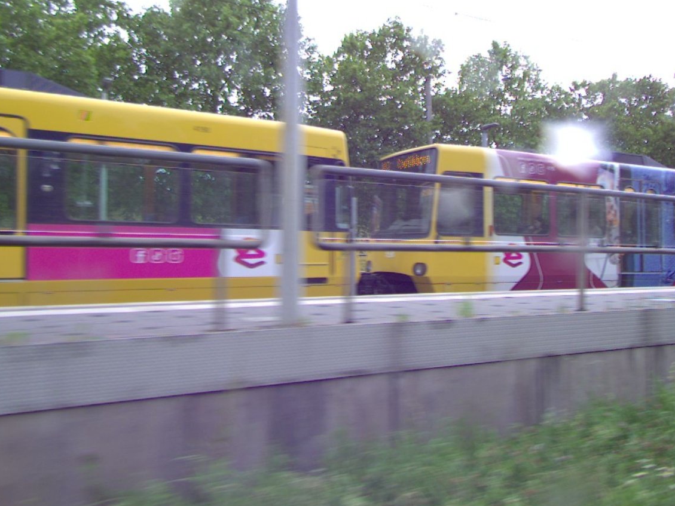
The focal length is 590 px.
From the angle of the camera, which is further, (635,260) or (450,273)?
(635,260)

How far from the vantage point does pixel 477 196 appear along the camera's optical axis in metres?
11.4

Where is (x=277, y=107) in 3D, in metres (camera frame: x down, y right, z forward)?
(-0.78, -0.34, 3.29)

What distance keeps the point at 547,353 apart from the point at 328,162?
80.2 inches

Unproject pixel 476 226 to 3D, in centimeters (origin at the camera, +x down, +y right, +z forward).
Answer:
(-50, 267, 1134)

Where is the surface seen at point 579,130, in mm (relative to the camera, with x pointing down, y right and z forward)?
(-7842, 16121, 39039)

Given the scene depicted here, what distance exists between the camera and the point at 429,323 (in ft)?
11.7

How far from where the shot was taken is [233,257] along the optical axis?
9009 millimetres

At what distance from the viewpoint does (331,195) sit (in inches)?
133

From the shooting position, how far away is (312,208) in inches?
130

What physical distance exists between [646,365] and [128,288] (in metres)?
6.52

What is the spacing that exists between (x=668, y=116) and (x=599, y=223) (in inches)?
1306

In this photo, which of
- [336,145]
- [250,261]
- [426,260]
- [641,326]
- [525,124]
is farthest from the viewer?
[525,124]

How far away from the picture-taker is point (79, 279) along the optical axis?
26.0 ft

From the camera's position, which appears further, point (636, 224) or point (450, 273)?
point (636, 224)

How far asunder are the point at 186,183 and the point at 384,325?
603 cm

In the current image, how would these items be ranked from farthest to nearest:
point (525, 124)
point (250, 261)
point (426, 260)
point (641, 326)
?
point (525, 124) → point (426, 260) → point (250, 261) → point (641, 326)

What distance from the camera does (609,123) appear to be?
41.3 m

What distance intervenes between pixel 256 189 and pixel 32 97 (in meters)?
5.92

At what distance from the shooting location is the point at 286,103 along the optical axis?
3.26m

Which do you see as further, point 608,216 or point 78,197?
point 608,216

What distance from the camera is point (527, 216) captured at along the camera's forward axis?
1503cm

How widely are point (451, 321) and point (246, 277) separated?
587cm
